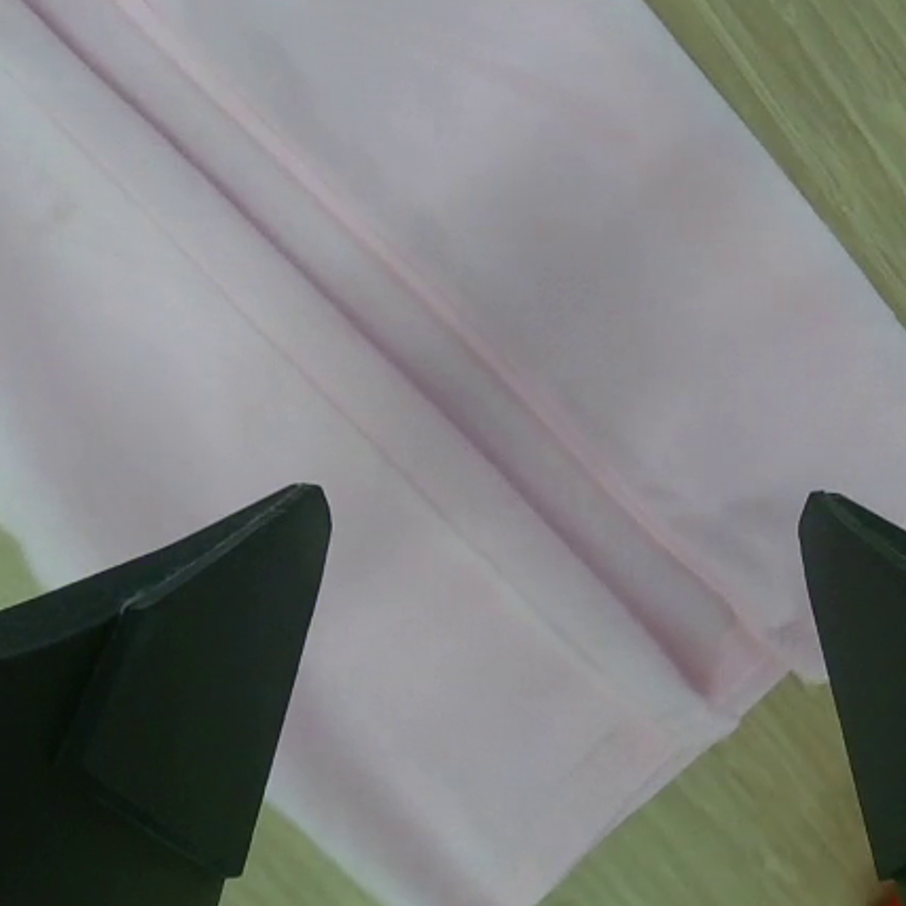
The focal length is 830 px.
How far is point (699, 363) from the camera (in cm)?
25.9
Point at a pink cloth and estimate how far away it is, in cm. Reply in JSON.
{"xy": [354, 200], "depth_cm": 23.7}
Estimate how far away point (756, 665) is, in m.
0.265
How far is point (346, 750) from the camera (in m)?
0.240
